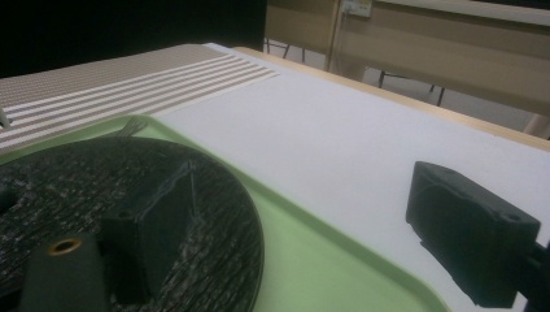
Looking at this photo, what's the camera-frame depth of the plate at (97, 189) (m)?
0.235m
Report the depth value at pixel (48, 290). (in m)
0.049m
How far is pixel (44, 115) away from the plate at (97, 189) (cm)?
19.6cm
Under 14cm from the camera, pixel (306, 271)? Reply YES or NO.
NO
